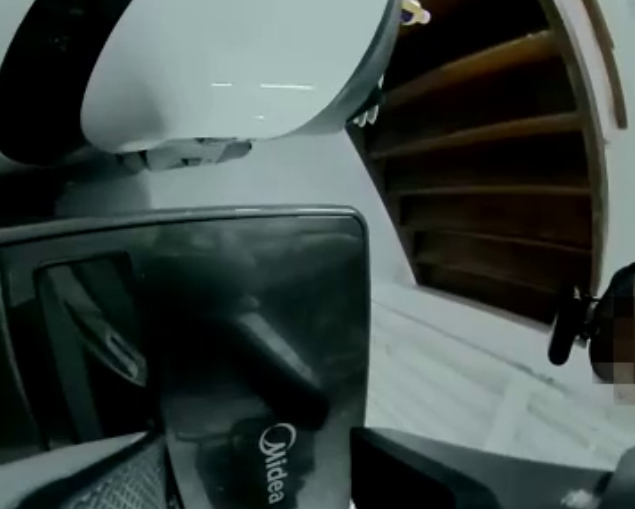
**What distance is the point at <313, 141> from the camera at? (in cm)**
160.7

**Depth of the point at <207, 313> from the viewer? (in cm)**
7.8

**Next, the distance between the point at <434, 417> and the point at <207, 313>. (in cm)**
261.0

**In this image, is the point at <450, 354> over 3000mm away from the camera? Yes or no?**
No

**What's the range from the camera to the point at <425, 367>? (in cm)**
220.2

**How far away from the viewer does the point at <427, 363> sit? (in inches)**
86.1

